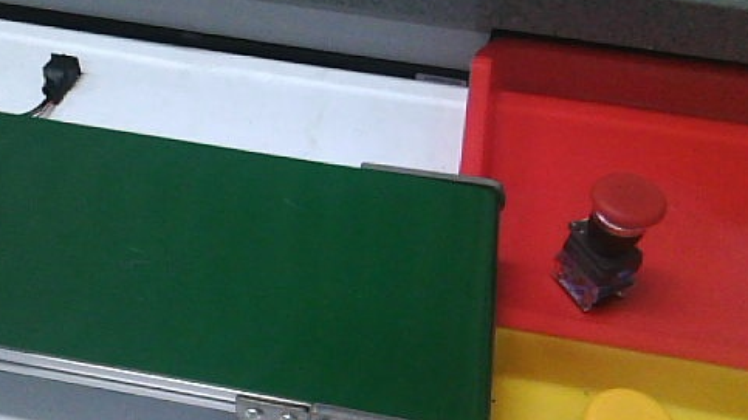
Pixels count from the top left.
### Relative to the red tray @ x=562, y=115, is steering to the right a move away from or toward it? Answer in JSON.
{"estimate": "toward"}

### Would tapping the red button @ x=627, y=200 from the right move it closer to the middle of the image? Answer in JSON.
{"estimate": "yes"}

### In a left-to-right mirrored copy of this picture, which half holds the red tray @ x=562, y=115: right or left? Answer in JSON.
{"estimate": "left"}

